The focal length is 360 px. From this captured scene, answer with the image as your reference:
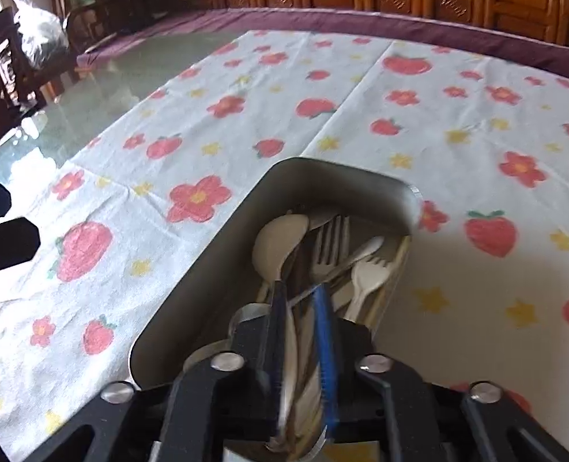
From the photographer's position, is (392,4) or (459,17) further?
(392,4)

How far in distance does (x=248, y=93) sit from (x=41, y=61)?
1538mm

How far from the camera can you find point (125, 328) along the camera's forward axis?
0.261 metres

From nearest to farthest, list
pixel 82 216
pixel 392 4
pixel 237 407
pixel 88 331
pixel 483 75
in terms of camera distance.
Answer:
pixel 237 407 < pixel 88 331 < pixel 82 216 < pixel 483 75 < pixel 392 4

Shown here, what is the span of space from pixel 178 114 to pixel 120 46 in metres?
1.087

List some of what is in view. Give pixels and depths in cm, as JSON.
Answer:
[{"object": "spoon", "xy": [280, 245], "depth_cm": 25.3}, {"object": "tray", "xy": [211, 268], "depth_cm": 24.1}, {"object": "cloth", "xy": [505, 164], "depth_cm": 31.7}]

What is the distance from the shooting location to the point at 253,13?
3.987ft

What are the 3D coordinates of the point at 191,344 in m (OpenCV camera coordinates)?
(-0.064, 0.078, 0.229)

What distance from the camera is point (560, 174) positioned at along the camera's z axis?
0.295 m

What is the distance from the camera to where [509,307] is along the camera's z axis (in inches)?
8.72

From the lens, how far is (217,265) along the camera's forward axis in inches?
9.70

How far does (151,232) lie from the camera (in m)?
0.328

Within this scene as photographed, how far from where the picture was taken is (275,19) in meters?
1.108

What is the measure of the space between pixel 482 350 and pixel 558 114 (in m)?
0.380

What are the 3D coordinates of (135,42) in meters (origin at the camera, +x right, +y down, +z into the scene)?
(-0.622, -0.757, 1.211)

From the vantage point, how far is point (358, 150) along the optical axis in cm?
36.3

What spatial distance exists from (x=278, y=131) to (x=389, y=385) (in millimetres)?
371

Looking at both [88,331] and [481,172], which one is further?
[481,172]
